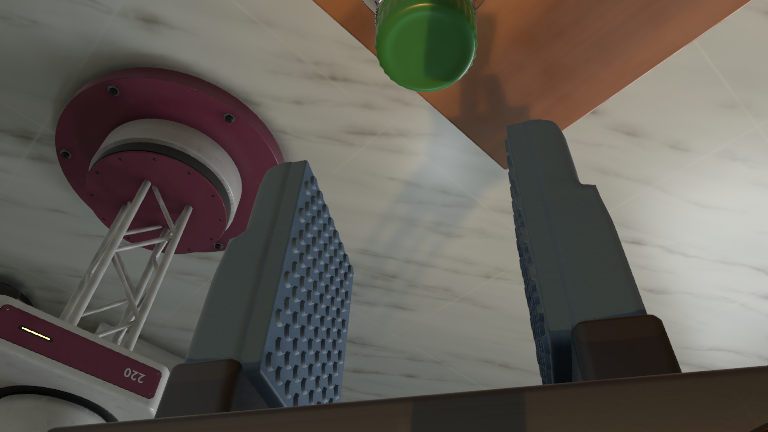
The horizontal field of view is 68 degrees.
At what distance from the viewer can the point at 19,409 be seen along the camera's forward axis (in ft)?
2.81

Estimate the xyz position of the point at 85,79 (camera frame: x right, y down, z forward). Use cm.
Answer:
(-68.2, -31.2, 129.7)

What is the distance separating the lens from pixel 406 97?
4.240ft

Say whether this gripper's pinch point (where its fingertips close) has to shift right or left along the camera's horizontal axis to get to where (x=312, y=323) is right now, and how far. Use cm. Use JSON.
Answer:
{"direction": "left", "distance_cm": 2.2}

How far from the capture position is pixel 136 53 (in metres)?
1.25

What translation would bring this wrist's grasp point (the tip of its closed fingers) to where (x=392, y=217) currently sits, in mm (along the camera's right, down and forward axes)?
(15, 6, 1422)

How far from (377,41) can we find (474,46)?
0.03 meters

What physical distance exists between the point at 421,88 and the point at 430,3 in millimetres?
27

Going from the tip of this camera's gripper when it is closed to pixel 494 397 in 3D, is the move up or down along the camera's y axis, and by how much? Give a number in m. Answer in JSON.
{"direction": "down", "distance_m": 0.023}

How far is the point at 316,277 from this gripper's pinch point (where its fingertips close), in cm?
3.0

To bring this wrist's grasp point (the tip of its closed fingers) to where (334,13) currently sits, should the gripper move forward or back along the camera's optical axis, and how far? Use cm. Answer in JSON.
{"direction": "forward", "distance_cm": 25.7}

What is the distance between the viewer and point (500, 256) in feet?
5.38

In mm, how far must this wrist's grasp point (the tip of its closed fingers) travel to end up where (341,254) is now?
23

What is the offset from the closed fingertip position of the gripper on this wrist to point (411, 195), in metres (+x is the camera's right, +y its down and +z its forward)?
(0.064, -0.052, 1.364)

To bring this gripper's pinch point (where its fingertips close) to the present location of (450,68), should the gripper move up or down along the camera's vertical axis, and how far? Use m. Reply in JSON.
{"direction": "up", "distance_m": 0.043}

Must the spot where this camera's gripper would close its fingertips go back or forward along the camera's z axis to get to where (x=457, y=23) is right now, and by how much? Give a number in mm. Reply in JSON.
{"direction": "forward", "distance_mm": 33}

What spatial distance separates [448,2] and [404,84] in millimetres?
28

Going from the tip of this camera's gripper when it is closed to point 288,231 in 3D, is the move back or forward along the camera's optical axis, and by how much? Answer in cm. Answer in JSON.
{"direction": "back", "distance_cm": 2.5}

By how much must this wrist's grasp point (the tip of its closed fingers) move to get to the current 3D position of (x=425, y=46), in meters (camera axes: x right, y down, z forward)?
(0.004, -0.049, 0.039)

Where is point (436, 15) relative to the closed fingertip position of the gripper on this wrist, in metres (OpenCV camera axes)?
(0.007, -0.056, 0.032)
